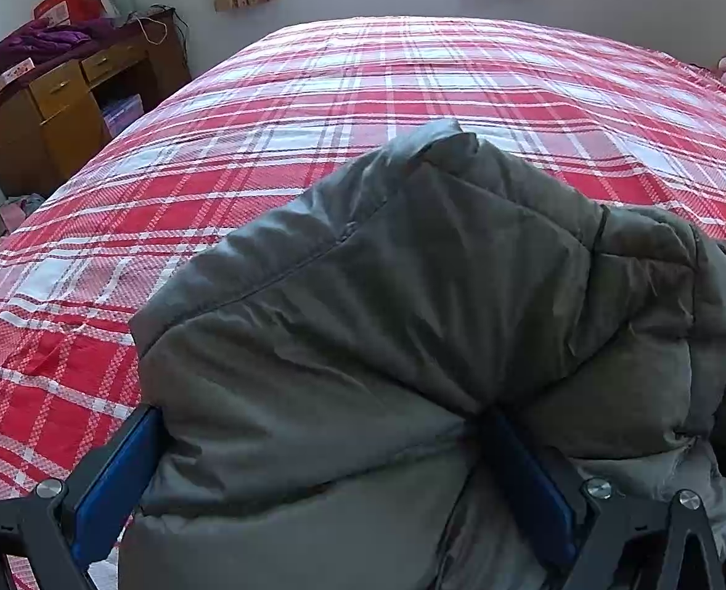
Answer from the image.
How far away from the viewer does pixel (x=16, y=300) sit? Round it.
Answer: It's roughly 8 inches from the lens.
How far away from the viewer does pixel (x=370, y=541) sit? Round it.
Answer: It's roughly 3 inches from the lens.
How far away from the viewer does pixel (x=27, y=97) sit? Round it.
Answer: It's roughly 32 inches from the lens.
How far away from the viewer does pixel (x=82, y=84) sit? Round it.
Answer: It's roughly 41 inches from the lens.
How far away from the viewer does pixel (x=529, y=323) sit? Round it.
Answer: It's roughly 4 inches from the lens.
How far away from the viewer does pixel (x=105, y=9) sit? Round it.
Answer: It's roughly 50 inches from the lens.
